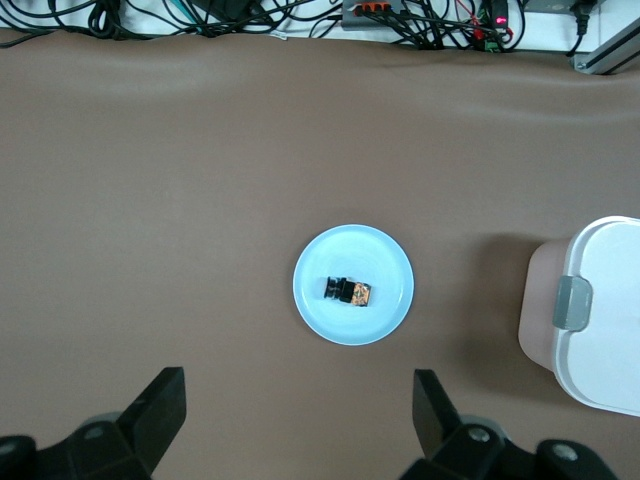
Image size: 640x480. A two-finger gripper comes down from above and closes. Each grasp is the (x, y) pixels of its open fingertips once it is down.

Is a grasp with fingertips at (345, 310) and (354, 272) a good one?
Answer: Yes

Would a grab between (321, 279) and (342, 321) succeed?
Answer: No

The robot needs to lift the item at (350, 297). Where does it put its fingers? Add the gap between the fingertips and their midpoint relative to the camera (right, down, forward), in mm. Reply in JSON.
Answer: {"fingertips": [[342, 307], [351, 273]], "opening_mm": 54, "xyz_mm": [37, 72, 607]}

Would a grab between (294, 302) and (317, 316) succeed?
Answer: No

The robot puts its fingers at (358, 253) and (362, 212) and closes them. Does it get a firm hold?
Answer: Yes

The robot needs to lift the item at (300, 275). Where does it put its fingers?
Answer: [[384, 274], [412, 259]]

